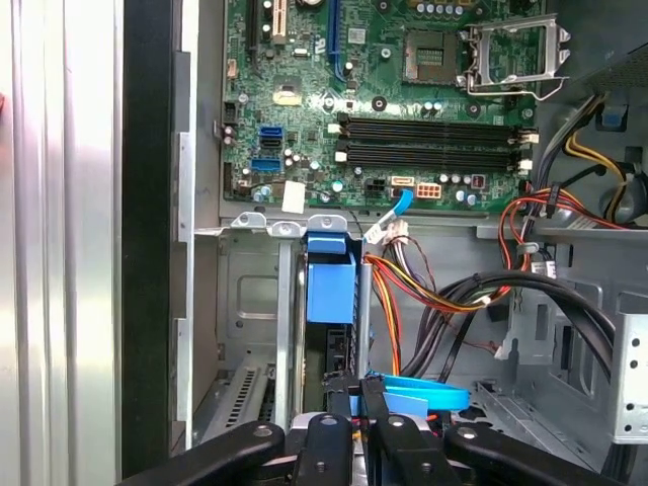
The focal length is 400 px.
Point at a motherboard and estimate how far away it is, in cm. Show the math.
Pixel: (347, 105)
Edges: (224, 97), (535, 107)
Apparent size = √((535 − 224)² + (107 − 97)²) = 311 px
Actual size ≈ 25.1 cm
Depth = focal length × actual size / apparent size = 400 × 25.1 / 311 = 32.3 cm
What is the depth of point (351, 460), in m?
0.10
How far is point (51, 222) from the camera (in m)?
0.33
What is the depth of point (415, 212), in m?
0.34
